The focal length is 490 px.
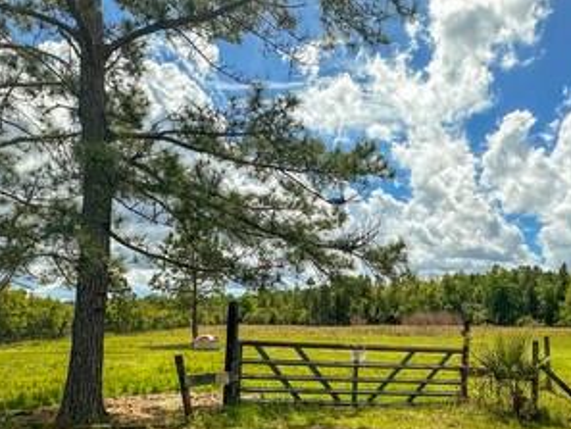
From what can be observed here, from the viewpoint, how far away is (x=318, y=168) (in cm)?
821

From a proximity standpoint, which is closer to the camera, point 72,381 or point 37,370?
point 72,381

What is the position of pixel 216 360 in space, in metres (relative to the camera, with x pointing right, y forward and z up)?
(-2.88, 20.95, -6.44)

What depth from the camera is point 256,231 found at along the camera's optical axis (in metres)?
8.42

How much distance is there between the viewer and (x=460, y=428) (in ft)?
26.2

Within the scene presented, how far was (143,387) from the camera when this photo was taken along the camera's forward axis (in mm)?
12906

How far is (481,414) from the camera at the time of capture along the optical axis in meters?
9.03

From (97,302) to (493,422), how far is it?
7427 millimetres

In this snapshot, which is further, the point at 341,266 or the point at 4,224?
the point at 341,266

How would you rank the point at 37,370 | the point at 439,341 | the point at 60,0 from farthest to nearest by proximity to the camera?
1. the point at 439,341
2. the point at 37,370
3. the point at 60,0

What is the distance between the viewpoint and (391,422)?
8.66 meters

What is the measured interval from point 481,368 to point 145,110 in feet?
27.5

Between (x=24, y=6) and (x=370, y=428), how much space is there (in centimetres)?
832

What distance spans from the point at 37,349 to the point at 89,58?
1234 inches

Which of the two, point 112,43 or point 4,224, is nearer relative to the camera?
point 4,224

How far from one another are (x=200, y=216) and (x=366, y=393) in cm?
562

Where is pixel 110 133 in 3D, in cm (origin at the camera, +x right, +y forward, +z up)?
(-270, 868, 116)

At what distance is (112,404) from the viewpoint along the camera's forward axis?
1013 centimetres

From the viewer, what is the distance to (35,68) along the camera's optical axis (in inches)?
394

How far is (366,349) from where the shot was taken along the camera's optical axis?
1019 cm

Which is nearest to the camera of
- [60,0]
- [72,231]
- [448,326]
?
[72,231]

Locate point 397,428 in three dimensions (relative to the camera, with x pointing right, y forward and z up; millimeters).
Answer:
(2037, 8171, -3886)

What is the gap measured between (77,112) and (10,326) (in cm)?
4473
